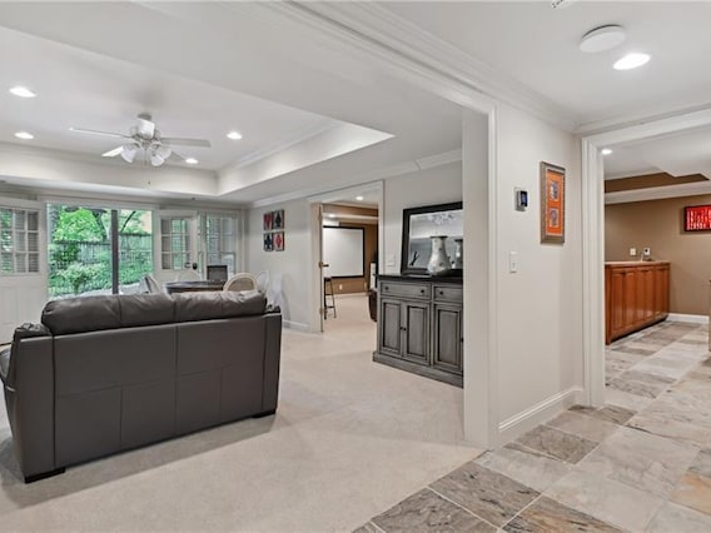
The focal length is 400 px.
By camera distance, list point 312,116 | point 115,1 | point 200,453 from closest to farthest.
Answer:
point 115,1, point 200,453, point 312,116

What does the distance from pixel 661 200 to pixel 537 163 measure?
19.0 feet

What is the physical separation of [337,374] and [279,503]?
2.09 m

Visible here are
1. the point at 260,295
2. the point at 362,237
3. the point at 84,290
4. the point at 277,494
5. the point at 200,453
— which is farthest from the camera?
the point at 362,237

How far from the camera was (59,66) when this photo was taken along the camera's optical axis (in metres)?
2.79

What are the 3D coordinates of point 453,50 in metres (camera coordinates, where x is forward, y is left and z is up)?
(2.16, -0.52, 1.14)

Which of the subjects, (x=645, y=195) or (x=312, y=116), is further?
(x=645, y=195)

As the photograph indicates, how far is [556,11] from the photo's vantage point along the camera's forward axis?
184 centimetres

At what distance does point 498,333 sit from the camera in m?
2.53

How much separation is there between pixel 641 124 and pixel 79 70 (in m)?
4.07

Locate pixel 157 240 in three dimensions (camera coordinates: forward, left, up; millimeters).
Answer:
(6679, 3345, 431)

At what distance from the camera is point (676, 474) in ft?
7.30

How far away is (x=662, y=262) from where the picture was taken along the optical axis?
6871 millimetres

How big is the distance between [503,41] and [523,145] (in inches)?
32.0

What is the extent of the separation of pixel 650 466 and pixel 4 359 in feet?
12.0

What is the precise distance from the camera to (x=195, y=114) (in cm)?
379

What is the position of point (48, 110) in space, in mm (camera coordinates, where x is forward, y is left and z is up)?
(3613, 2828, 1432)

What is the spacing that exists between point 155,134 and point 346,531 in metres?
3.63

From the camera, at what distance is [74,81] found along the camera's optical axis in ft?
9.92

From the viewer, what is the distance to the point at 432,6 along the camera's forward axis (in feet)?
5.87

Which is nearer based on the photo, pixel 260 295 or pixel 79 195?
pixel 260 295

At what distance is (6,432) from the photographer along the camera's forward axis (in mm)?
2582
